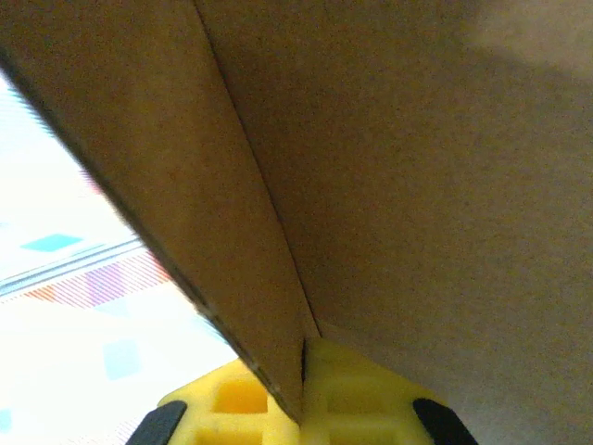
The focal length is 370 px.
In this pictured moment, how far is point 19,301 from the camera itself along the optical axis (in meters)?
0.89

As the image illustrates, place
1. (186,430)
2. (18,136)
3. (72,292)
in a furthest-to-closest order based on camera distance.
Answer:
(72,292), (18,136), (186,430)

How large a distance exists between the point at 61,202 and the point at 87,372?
1.492ft

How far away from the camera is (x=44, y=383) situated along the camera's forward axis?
83.8 cm

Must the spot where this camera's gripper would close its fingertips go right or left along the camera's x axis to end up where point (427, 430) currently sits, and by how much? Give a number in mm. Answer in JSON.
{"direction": "right", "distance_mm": 19}

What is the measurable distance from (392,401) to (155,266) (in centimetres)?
86.9

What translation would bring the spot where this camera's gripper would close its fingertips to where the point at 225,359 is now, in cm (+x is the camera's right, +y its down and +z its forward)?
(-14.8, 26.2, 70.3)

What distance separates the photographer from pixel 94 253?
86.3 centimetres

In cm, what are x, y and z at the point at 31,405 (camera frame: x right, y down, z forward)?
(-60.1, 41.8, 83.1)

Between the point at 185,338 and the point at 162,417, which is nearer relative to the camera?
the point at 162,417

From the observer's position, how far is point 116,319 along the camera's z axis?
84.7 cm

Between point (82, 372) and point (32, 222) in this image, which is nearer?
point (32, 222)

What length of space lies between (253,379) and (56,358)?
989 mm

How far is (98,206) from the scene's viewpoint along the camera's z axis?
25.45 inches

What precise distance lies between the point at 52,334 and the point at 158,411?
996mm

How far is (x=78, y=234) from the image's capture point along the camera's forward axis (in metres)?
0.74

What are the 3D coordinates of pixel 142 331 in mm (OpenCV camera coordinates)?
(-345, 248, 833)

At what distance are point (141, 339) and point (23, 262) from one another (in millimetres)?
314

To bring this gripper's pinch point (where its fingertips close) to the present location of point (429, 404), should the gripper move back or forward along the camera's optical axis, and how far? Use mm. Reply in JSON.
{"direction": "back", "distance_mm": 31}

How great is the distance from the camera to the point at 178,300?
0.83 m

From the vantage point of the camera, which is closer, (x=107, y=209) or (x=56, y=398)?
(x=107, y=209)

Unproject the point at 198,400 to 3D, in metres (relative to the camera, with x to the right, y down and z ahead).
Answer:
(-0.016, 0.031, 0.064)

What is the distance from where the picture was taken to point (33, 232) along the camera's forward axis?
0.67 meters

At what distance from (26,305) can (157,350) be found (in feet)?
1.19

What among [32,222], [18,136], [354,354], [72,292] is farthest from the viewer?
[72,292]

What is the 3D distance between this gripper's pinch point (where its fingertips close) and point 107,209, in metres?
0.68

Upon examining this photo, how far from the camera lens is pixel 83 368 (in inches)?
32.80
